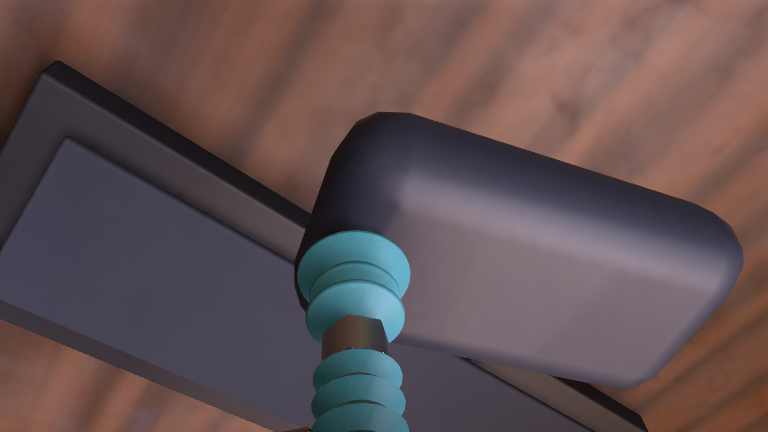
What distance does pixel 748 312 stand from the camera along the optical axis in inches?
14.51

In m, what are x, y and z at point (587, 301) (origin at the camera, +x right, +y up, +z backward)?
(0.049, -0.020, -0.134)

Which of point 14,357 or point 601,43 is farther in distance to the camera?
point 14,357

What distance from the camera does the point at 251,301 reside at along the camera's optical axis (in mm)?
305

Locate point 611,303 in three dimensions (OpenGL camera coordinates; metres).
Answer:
(0.055, -0.021, -0.135)

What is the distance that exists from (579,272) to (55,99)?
22.6 cm

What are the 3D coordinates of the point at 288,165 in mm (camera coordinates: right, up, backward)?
(-49, 26, -286)

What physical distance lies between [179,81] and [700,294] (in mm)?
225

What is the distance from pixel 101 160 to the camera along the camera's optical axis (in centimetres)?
25.3

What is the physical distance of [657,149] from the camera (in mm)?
295

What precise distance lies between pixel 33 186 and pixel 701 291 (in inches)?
10.81

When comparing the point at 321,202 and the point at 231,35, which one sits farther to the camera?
the point at 231,35

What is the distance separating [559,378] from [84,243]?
0.294 metres

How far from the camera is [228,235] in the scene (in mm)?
280

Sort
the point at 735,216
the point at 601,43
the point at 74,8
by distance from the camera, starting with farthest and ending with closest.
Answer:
the point at 735,216
the point at 601,43
the point at 74,8

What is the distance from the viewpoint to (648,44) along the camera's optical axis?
0.862 feet

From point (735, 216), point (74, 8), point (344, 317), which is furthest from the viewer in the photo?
point (735, 216)

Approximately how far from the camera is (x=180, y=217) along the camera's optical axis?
0.272 m

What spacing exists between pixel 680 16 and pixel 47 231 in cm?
31.5

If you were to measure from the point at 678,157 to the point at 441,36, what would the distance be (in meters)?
0.147

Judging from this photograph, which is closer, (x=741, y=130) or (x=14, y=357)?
(x=741, y=130)

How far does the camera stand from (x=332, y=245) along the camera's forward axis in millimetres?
117

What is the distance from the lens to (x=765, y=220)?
1.070ft
